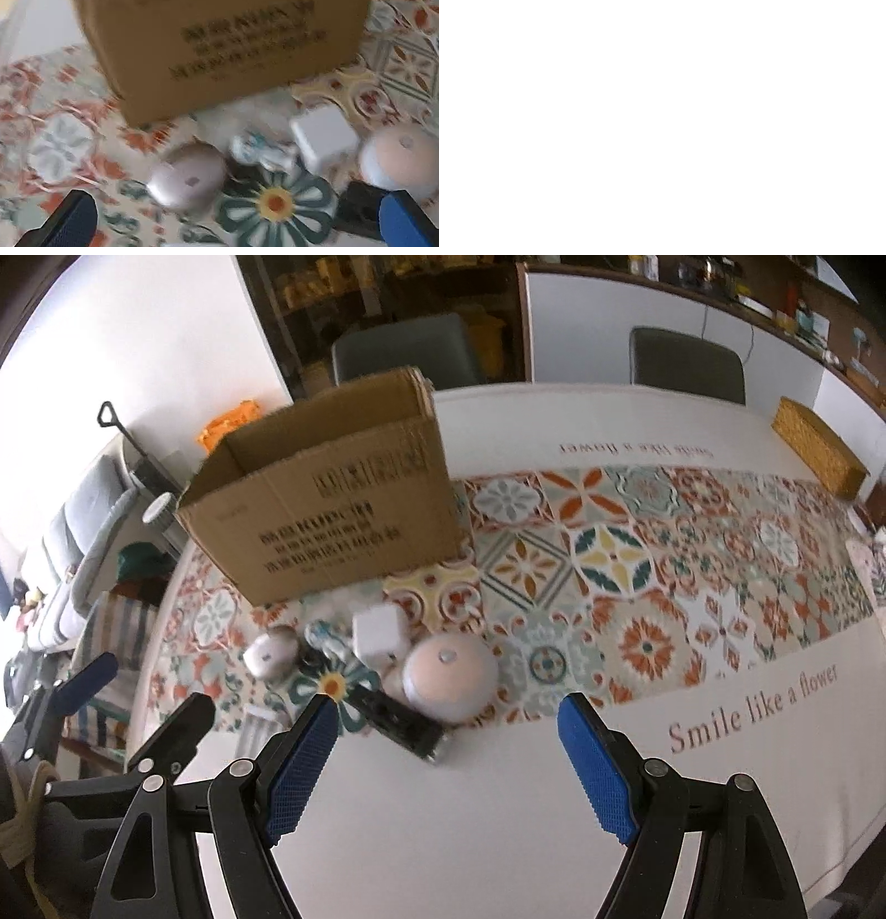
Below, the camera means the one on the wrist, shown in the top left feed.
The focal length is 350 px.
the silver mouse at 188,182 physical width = 0.049 m.
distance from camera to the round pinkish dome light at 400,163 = 0.232 m.
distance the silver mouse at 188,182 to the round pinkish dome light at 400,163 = 0.157 m.
